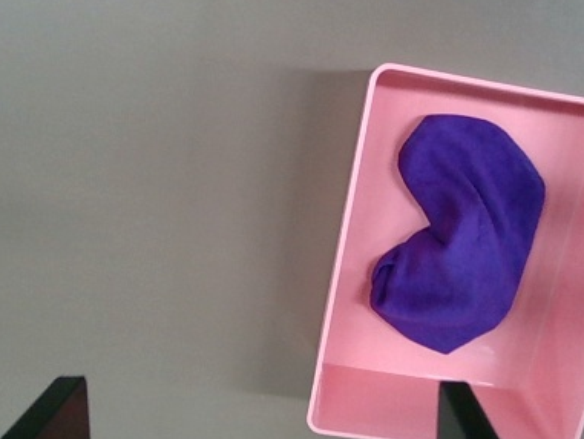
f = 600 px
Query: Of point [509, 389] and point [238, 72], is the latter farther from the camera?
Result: no
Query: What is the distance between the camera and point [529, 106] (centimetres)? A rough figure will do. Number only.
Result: 54
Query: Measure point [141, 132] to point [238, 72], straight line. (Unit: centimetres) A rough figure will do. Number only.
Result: 11
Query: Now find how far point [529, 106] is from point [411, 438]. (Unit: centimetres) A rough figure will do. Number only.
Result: 32
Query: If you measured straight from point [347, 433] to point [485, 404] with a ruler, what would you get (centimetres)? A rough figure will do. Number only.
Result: 16
